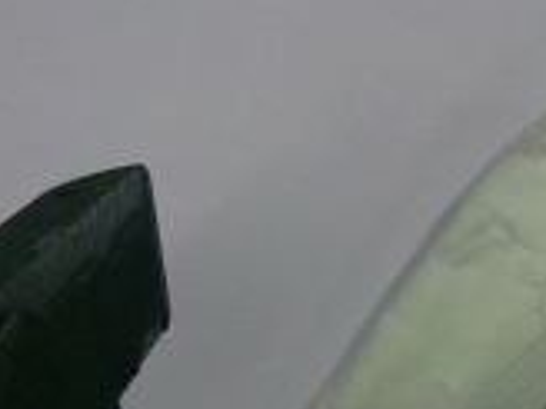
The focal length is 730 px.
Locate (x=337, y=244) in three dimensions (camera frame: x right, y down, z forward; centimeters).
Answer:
(1.6, 1.0, 17.9)

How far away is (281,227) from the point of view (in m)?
0.184

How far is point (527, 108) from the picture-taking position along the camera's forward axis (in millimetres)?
199

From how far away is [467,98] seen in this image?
0.204m

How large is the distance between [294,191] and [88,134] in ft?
0.190

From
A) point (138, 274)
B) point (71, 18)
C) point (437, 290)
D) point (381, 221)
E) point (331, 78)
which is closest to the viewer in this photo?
point (138, 274)

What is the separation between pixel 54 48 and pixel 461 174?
0.123 m

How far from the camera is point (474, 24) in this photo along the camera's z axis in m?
0.221

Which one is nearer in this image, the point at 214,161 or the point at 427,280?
the point at 427,280

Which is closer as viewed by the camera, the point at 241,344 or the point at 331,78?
the point at 241,344

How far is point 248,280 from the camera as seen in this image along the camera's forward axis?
17.6cm

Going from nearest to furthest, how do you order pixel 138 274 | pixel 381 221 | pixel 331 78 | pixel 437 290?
pixel 138 274, pixel 437 290, pixel 381 221, pixel 331 78

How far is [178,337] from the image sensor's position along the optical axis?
16.9cm

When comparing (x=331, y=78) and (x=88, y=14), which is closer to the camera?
(x=331, y=78)

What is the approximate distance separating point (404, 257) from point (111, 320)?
0.104 meters

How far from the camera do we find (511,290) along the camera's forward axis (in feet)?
0.488

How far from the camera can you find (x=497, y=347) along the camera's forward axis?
14.4 centimetres

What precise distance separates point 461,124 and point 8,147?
12.0cm

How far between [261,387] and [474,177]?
7.7 centimetres

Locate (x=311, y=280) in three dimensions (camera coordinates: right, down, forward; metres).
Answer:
(0.010, 0.018, 0.174)

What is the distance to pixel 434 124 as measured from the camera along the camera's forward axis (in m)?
0.199

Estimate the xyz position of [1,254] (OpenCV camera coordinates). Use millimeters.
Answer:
(-26, 5, 77)

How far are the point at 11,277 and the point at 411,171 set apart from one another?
0.133 m
